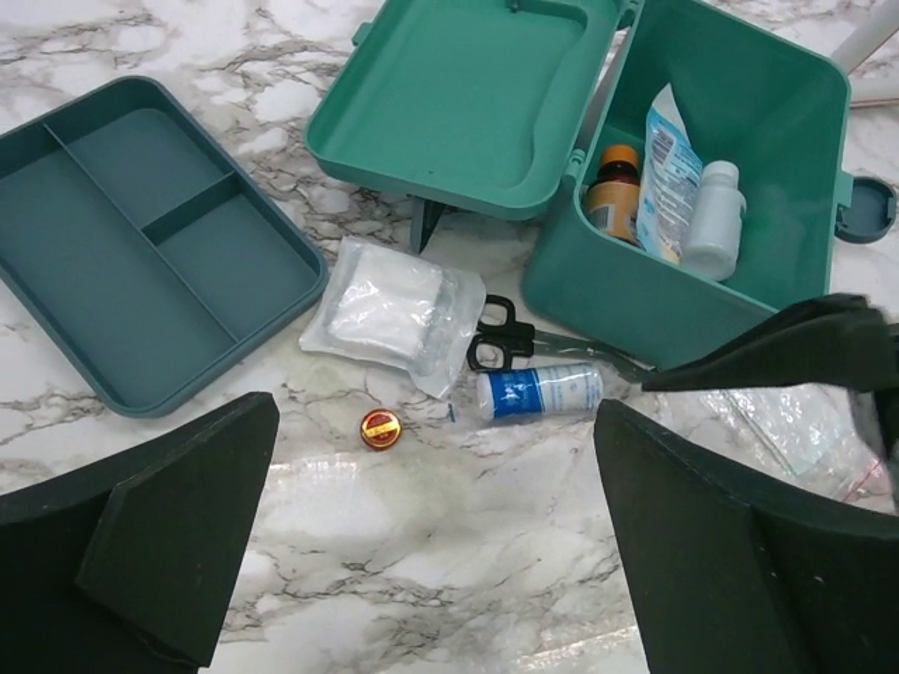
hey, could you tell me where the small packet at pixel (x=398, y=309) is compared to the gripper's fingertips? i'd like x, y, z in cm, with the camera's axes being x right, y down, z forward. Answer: (-3.0, -4.2, 22.0)
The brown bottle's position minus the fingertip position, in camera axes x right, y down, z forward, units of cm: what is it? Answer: (11.9, -12.2, 23.9)
